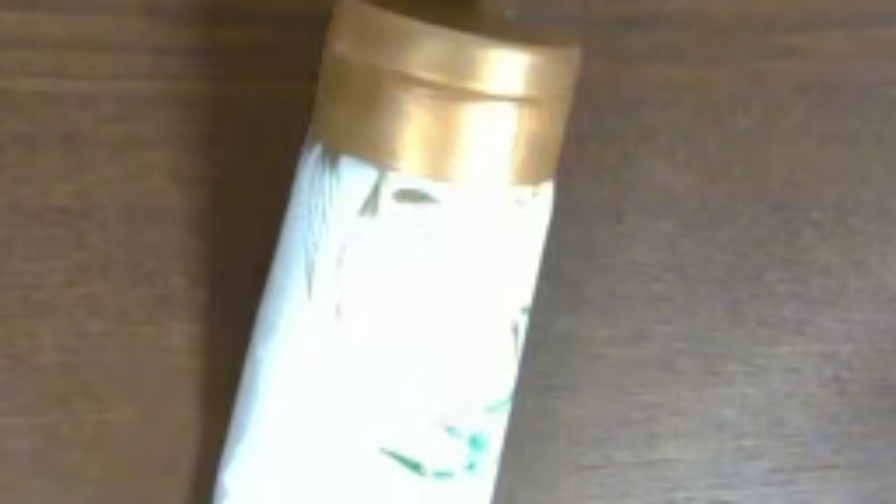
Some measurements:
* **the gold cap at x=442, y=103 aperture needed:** 2.8 centimetres
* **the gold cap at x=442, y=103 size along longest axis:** 4.4 centimetres
